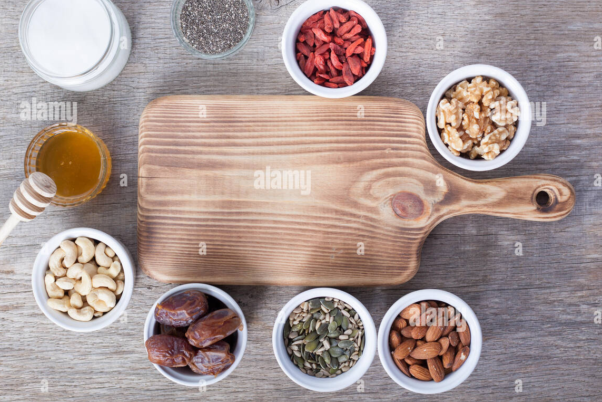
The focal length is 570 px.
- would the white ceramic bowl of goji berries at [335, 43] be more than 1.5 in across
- Yes.
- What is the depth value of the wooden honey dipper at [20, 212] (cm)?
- 47.5 cm.
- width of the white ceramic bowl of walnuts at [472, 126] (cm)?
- 8.9 cm.
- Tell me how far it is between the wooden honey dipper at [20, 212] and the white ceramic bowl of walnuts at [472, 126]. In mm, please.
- 385 mm.
